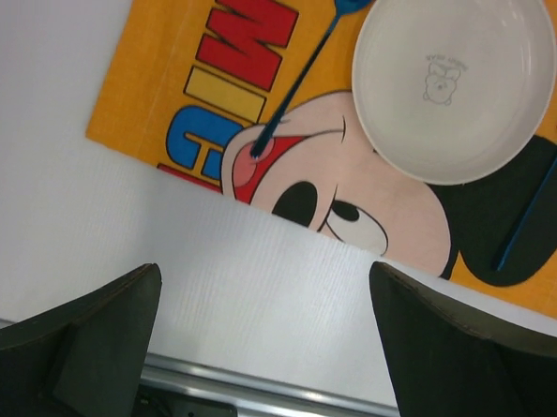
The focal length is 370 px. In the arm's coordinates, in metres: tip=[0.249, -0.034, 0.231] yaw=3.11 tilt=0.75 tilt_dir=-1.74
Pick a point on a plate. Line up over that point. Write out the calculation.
Plate: pixel (454, 84)
Spot straight below the gripper: (238, 218)
Offset right in the picture ≈ 0.212 m
Offset up in the picture ≈ 0.129 m
Picture right, in the arm's axes = (cos(yaw), sin(yaw)) = (cos(3.11), sin(3.11)) = (-1.000, 0.032)
Picture up, in the arm's axes = (-sin(yaw), cos(yaw)) = (-0.032, -1.000)
Move = offset right × picture right + offset up × picture up = 0.212 × (-1.000, 0.032) + 0.129 × (-0.032, -1.000) = (-0.216, -0.122) m
Target = tip + move = (0.249, -0.034) + (-0.216, -0.122) = (0.033, -0.156) m
Length of the move = √((-0.216)² + (-0.122)²) = 0.248 m
Already lined up (within 0.02 m)? 0.248 ≥ 0.02, so no
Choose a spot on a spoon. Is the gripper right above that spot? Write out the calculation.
Spoon: pixel (299, 80)
Spot straight below the gripper: (238, 218)
Offset right in the picture ≈ 0.059 m
Offset up in the picture ≈ 0.130 m
Picture right, in the arm's axes = (cos(yaw), sin(yaw)) = (cos(3.11), sin(3.11)) = (-1.000, 0.032)
Picture up, in the arm's axes = (-sin(yaw), cos(yaw)) = (-0.032, -1.000)
Move = offset right × picture right + offset up × picture up = 0.059 × (-1.000, 0.032) + 0.130 × (-0.032, -1.000) = (-0.063, -0.128) m
Target = tip + move = (0.249, -0.034) + (-0.063, -0.128) = (0.186, -0.162) m
Length of the move = √((-0.063)² + (-0.128)²) = 0.143 m
Lined up (within 0.02 m)? 0.143 ≥ 0.02, so no
